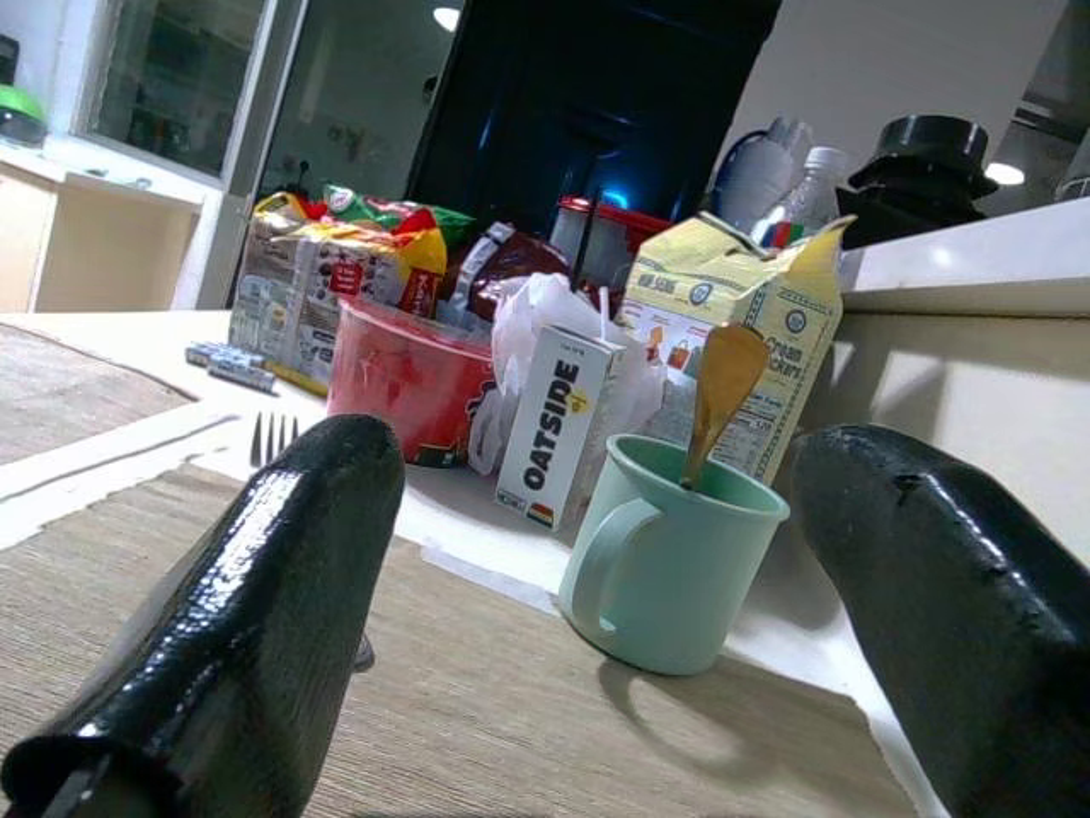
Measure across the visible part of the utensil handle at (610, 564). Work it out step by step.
Actual size ≈ 5.3 cm
Endpoints: (585, 625), (638, 497)
Size in pixels = √((638 − 585)² + (625 − 497)²) = 139 px
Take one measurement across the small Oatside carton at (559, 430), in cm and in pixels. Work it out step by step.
Actual size ≈ 11.5 cm
Endpoints: (534, 518), (587, 338)
Size in pixels = √((587 − 534)² + (518 − 338)²) = 188 px
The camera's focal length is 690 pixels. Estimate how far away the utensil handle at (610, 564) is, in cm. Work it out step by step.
Distance from the camera = focal length × actual size / size in pixels = 690 × 5.3 / 139 = 26.3 cm
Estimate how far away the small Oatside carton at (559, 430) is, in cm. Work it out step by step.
Distance from the camera = focal length × actual size / size in pixels = 690 × 11.5 / 188 = 42.2 cm
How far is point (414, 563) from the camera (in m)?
0.310
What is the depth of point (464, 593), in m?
0.298
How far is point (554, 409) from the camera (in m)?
0.405
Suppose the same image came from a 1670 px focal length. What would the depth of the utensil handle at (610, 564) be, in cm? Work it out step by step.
Distance from the camera = focal length × actual size / size in pixels = 1670 × 5.3 / 139 = 63.7 cm
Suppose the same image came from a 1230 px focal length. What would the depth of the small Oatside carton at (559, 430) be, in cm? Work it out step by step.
Distance from the camera = focal length × actual size / size in pixels = 1230 × 11.5 / 188 = 75.2 cm
